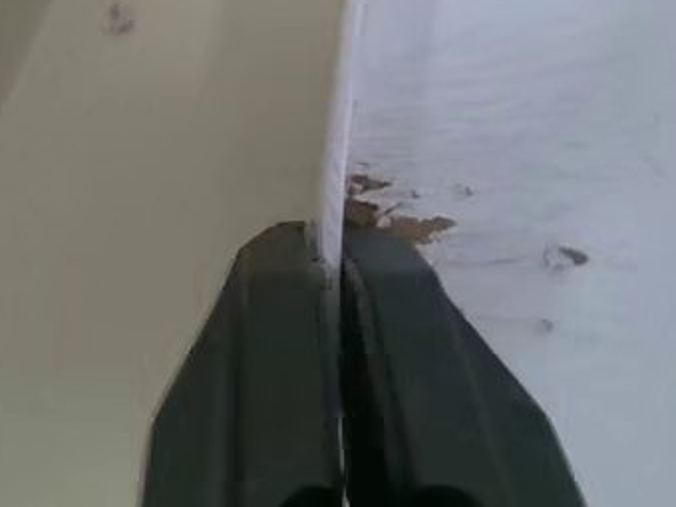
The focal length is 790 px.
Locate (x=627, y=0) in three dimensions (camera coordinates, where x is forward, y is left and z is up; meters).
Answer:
(0.116, -0.042, 0.037)

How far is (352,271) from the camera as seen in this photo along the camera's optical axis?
8.0 cm

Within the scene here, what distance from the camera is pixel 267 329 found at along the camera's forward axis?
0.071 m

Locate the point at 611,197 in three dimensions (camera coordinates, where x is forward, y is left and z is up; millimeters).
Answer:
(114, -38, 8)

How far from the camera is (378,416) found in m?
0.067

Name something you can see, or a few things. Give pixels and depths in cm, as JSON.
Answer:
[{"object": "lid", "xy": [613, 16], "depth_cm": 11.6}]

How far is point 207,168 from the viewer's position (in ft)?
0.372

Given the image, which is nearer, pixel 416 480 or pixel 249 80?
pixel 416 480

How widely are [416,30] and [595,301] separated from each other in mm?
45

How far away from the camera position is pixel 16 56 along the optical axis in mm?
111

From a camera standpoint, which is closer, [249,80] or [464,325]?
[464,325]

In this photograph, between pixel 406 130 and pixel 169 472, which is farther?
pixel 406 130

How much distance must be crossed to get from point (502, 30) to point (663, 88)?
0.025 m

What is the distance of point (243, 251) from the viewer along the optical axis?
8.3 centimetres

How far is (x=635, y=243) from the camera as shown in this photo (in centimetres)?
11.4

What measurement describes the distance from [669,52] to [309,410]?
8.3cm

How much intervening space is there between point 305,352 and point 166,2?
6.8 cm

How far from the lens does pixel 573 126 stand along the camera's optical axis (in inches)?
4.48
